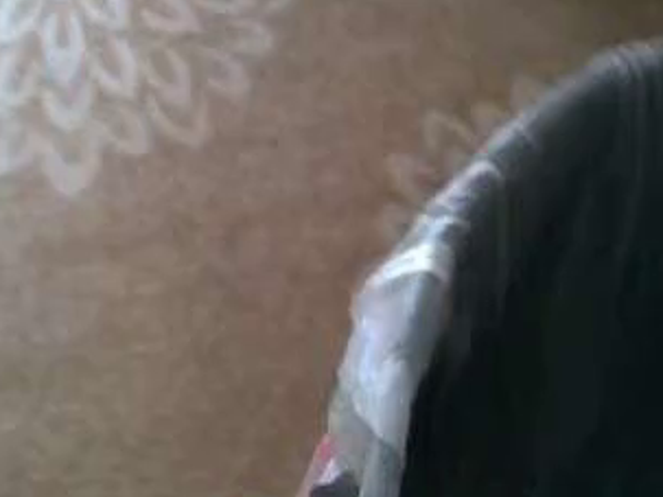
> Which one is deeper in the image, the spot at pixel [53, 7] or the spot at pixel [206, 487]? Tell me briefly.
Farther: the spot at pixel [53, 7]
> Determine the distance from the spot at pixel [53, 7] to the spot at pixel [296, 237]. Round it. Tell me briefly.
~25cm
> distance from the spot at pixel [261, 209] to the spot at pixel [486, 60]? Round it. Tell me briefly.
Around 24cm, point to point.
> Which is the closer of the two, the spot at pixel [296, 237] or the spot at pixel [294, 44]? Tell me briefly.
The spot at pixel [296, 237] is in front.
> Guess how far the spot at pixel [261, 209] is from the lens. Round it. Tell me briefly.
53cm from the camera.
